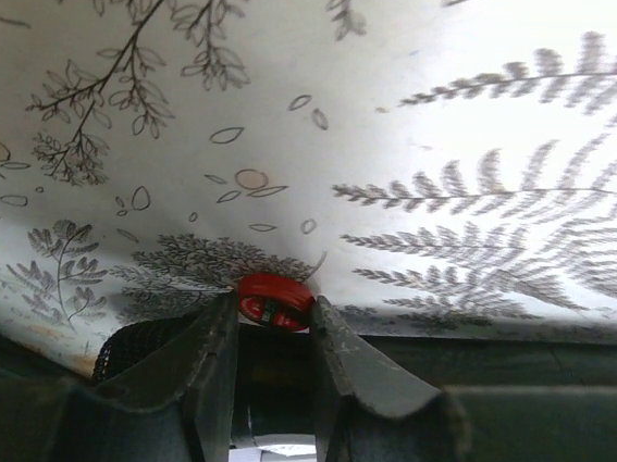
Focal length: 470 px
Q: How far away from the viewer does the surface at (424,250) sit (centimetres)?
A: 12.5
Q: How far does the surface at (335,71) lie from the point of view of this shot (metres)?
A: 0.080
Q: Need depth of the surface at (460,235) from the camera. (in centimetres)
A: 11.6
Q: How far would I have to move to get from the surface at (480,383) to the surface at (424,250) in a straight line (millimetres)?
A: 50
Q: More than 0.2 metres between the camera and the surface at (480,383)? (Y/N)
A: N
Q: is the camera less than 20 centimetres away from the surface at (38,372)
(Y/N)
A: N
